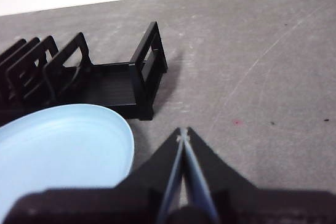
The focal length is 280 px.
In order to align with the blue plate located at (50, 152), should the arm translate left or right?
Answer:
Left
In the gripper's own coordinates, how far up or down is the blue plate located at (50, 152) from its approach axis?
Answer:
Down 117 millimetres
